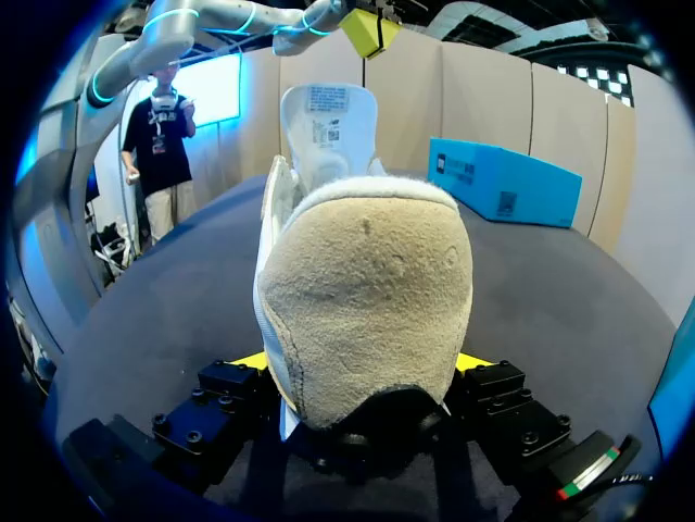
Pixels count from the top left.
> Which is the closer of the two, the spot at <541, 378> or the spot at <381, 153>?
The spot at <541, 378>, by the look of it.
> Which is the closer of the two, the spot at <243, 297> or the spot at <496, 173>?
The spot at <243, 297>, by the look of it.
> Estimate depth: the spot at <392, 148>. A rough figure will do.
It's about 5 feet away.
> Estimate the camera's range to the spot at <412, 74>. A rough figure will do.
About 4 feet.
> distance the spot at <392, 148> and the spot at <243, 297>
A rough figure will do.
About 5 feet, straight-line.
